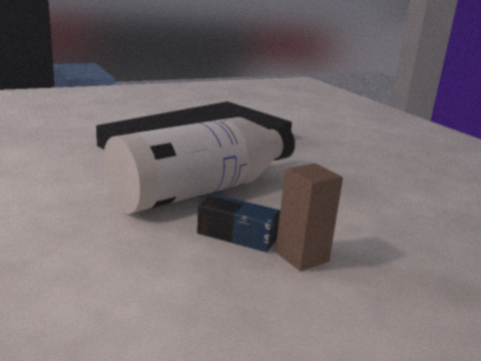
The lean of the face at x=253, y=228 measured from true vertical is 0°.
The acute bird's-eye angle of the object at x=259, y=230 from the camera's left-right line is 22°.
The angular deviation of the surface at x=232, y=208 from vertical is 89°.
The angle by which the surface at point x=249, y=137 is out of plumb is 43°.
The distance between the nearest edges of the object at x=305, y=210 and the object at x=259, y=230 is 0.5 cm.
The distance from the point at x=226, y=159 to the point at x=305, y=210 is 10.3 cm.
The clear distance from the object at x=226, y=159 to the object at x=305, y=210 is 7.8 cm.
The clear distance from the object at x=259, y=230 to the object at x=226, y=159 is 2.0 cm.
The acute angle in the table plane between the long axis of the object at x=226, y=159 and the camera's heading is 49°.
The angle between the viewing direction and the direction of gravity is 67°.
